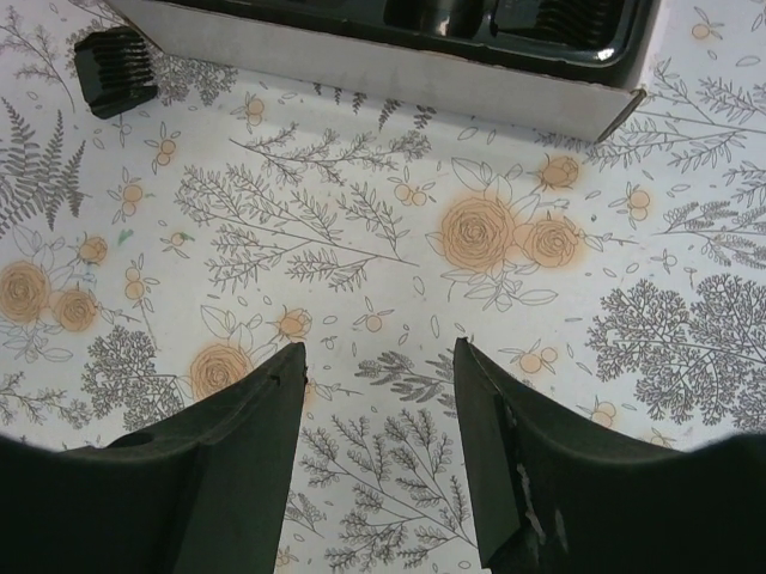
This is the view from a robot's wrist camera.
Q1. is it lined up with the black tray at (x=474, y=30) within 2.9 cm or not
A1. no

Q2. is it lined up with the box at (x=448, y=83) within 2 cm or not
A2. no

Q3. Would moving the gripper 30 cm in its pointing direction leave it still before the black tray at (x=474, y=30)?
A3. no

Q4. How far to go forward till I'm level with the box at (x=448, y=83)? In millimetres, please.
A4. 151 mm

